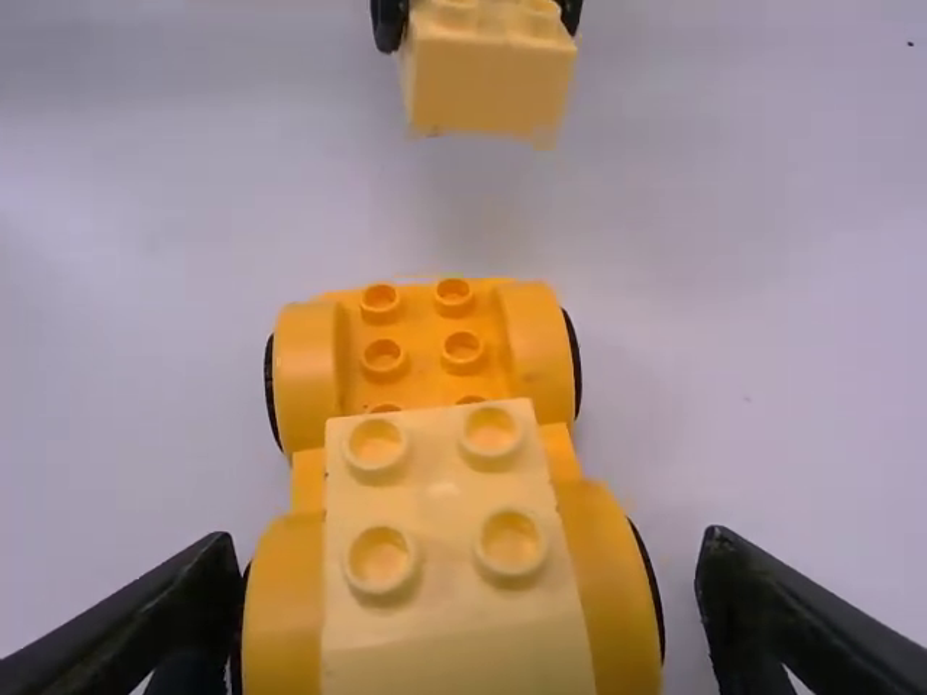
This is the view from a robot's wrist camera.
[request] fingertips—the light yellow block at x=442, y=563 distance, in cm? Number only.
[reply] 2.6
